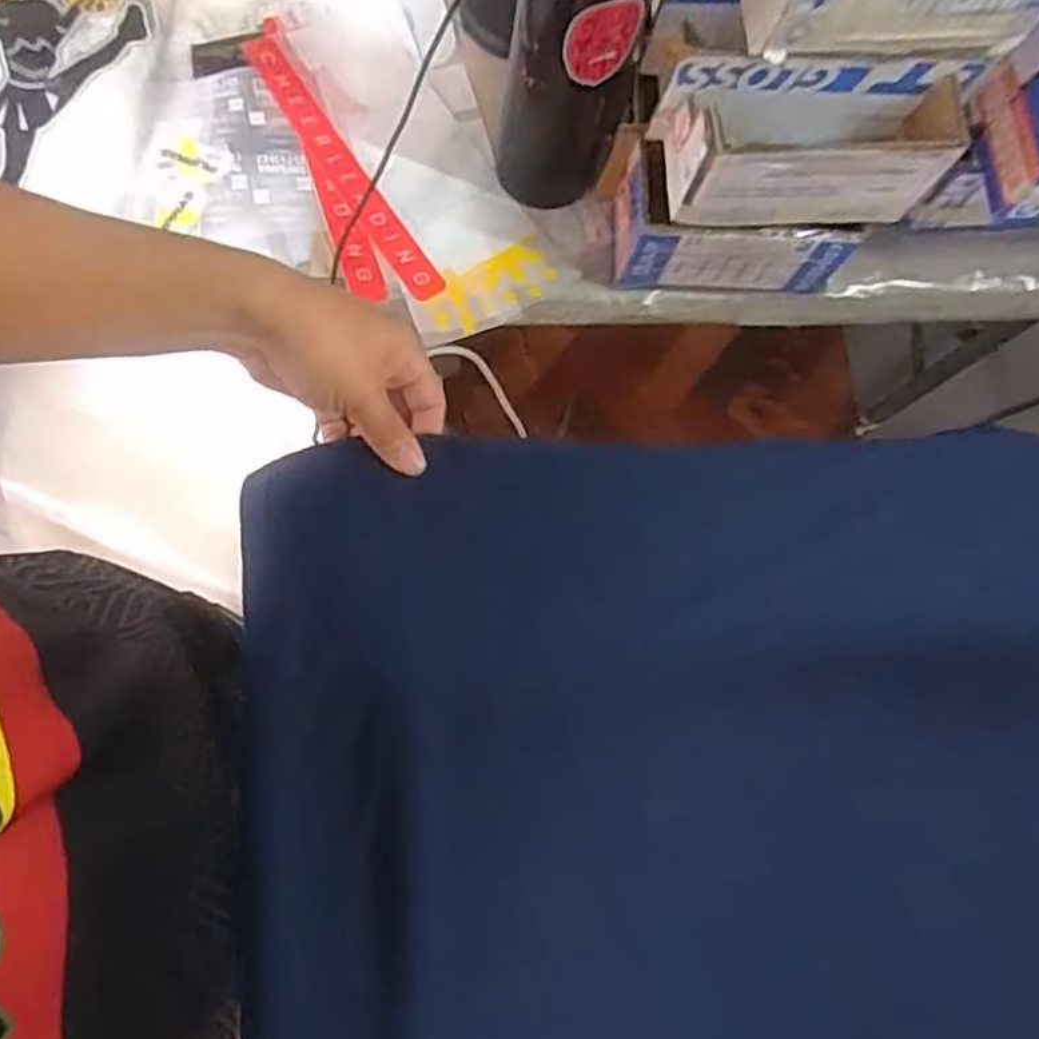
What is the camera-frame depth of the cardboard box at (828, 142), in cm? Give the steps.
Edge pixels: (647, 137), (969, 144)
Actual size across the view ≈ 20.1 cm
Size in pixels = √((969 - 647)² + (144 - 137)²) = 322 px
Focal length ≈ 810 px
Depth = focal length × actual size / size in pixels = 810 × 20.1 / 322 = 50.6 cm
